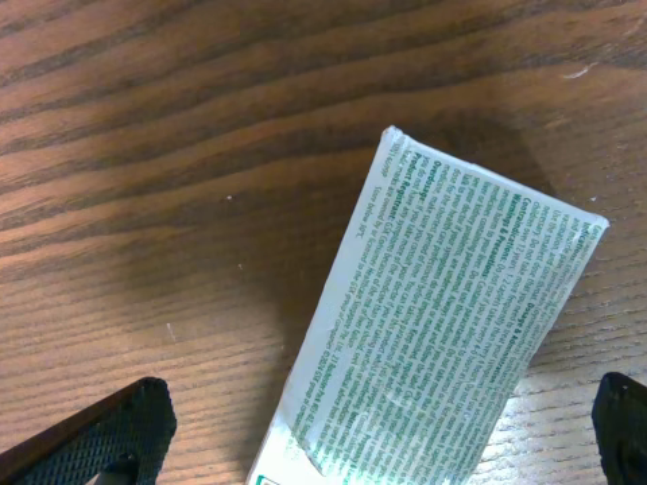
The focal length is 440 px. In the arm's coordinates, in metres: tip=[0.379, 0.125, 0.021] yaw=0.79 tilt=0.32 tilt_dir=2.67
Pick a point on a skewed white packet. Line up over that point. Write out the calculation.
Skewed white packet: at (467, 249)
Going straight down, the gripper lands at: (368, 395)
Offset right in the image ≈ 0.021 m
Offset up in the image ≈ 0.033 m
Image right, in the arm's axes = (cos(yaw), sin(yaw)) = (cos(0.79), sin(0.79)) = (0.704, 0.710)
Image up, in the arm's axes = (-sin(yaw), cos(yaw)) = (-0.710, 0.704)
Move = offset right × image right + offset up × image up = 0.021 × (0.704, 0.710) + 0.033 × (-0.710, 0.704) = (-0.009, 0.038) m
Goal = tip + move = (0.379, 0.125) + (-0.009, 0.038) = (0.370, 0.163) m
Distance to move = √((-0.009)² + 0.038²) = 0.039 m
Lined up already (within 0.02 m)? 0.039 ≥ 0.02, so no
